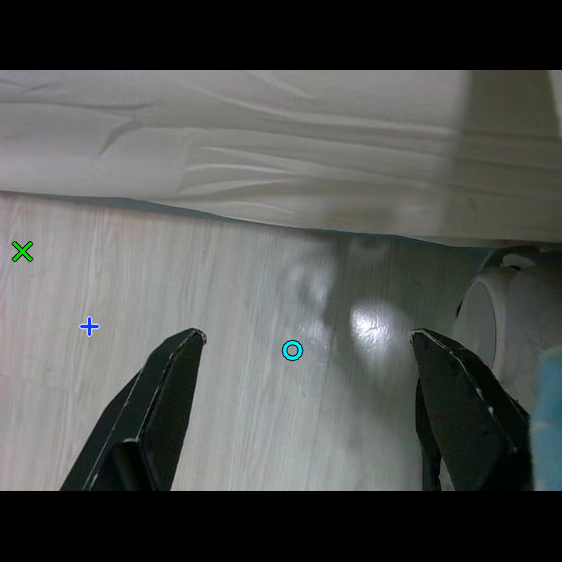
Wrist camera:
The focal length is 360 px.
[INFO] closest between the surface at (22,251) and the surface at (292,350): surface at (292,350)
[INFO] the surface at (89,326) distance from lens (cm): 57.7
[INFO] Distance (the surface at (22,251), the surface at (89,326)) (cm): 18.0
